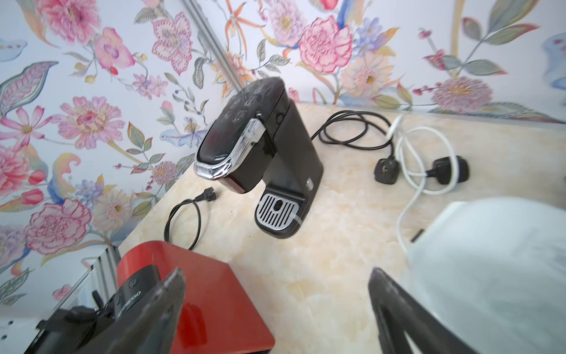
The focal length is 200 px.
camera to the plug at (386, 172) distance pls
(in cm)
38.1 centimeters
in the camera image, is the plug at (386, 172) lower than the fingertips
no
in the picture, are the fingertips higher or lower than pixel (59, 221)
lower
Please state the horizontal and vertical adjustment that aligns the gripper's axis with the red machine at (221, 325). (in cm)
7.5 centimeters to the left, 20.3 centimeters down
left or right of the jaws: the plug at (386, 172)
right
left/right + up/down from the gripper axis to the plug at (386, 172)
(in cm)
20.9 centimeters to the right, 8.7 centimeters down
